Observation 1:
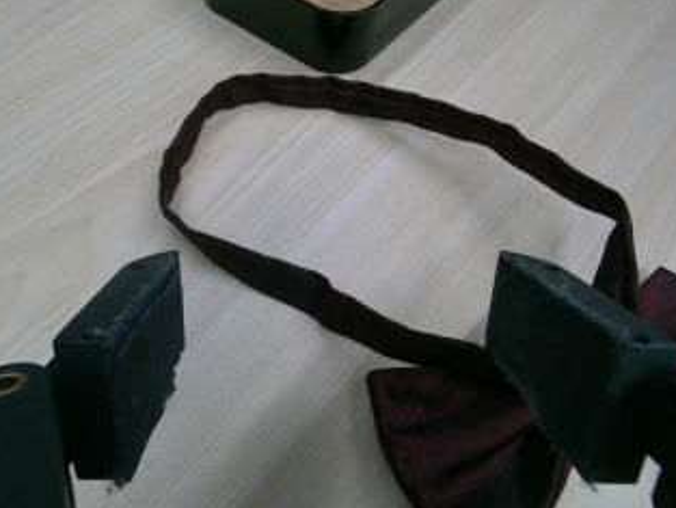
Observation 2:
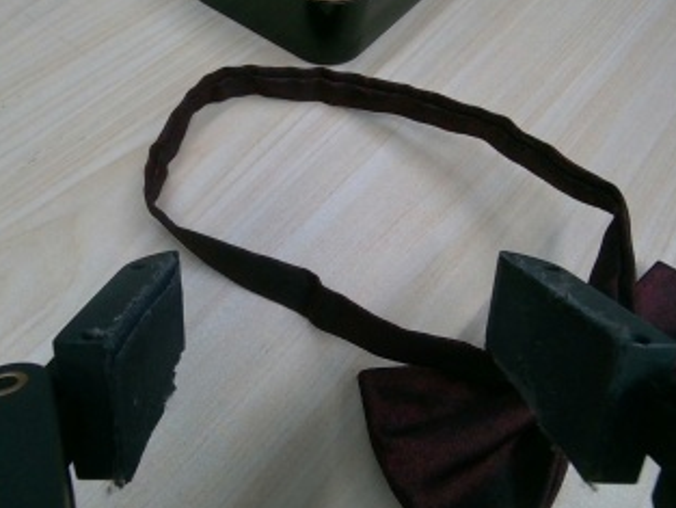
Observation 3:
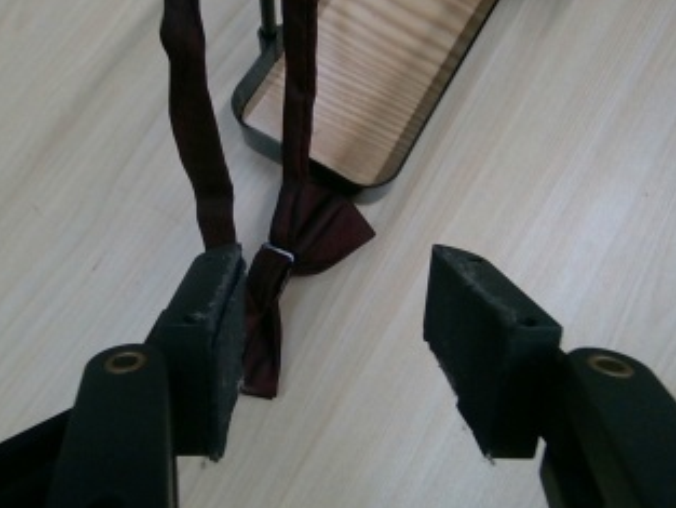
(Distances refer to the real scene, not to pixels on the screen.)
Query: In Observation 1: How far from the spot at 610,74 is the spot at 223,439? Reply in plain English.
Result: I'd say 8.9 inches.
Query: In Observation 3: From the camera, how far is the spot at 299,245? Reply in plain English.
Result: Depth: 9.9 inches.
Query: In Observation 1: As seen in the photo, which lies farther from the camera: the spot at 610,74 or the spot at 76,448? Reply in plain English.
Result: It's the spot at 610,74.
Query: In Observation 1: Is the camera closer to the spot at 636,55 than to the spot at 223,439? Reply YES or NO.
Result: NO.
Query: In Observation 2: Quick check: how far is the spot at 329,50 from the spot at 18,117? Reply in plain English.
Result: Estimated: 5.2 inches.
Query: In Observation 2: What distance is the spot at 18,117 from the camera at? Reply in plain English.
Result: It's 7.0 inches away.
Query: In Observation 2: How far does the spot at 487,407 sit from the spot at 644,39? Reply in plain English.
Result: I'd say 7.8 inches.
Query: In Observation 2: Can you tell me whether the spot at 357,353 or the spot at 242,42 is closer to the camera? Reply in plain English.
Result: the spot at 357,353
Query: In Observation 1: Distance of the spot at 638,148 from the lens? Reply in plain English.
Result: Depth: 8.1 inches.
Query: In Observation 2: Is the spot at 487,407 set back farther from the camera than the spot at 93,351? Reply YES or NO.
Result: YES.
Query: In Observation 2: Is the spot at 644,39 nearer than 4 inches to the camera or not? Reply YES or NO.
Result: NO.
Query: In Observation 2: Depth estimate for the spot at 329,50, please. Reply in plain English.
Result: The depth is 7.8 inches.
